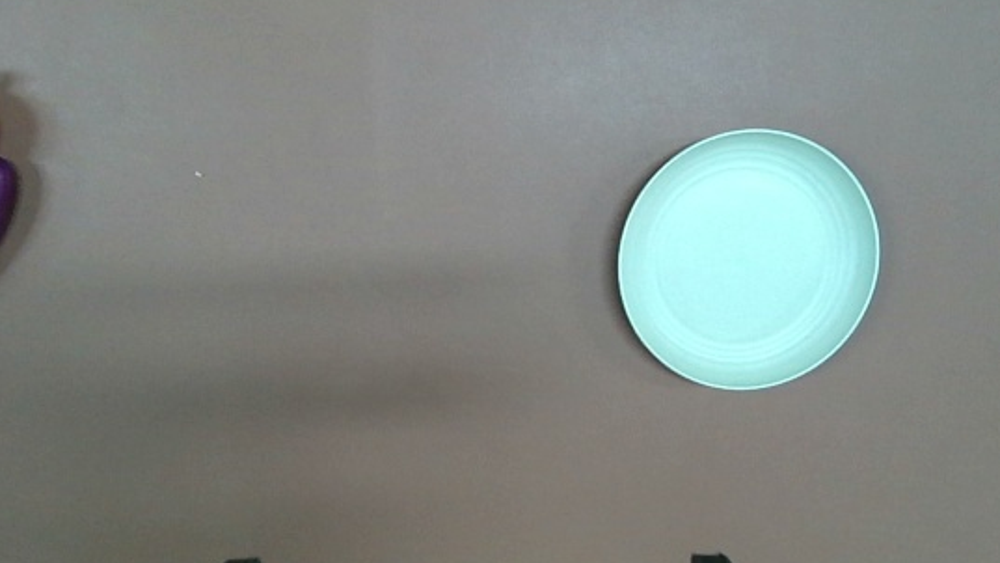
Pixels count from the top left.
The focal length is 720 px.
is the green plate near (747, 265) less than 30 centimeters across yes
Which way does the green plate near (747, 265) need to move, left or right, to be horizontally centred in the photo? left
